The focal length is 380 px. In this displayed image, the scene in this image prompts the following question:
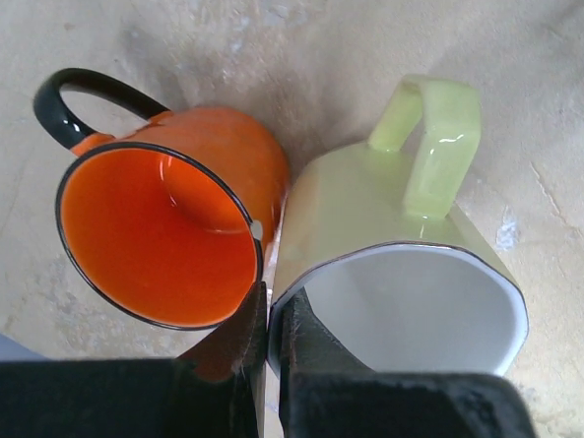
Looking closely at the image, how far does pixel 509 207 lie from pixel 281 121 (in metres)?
0.136

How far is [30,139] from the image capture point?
243 mm

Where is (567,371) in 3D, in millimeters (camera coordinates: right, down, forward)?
(191, 106, 256)

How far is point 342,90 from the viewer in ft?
0.650

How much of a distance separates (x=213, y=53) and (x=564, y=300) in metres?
0.254

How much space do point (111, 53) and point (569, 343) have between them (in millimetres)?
332

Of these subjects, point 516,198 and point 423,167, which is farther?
point 516,198

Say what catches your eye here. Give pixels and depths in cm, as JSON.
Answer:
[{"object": "orange mug", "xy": [169, 233], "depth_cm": 21.6}, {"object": "pale yellow-green mug", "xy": [404, 272], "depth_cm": 16.6}]

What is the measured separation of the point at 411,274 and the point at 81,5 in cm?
21.3

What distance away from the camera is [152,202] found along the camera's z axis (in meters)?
0.214

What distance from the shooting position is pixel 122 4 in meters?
0.198

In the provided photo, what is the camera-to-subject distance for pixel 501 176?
0.669 ft

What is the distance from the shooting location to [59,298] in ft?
1.006

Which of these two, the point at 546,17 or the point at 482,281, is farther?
the point at 546,17

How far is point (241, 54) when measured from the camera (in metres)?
0.199

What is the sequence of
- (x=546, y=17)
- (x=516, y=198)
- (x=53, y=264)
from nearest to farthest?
(x=546, y=17), (x=516, y=198), (x=53, y=264)

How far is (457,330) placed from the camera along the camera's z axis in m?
0.145

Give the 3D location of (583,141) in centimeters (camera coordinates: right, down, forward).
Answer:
(14.7, -3.9, 18.9)
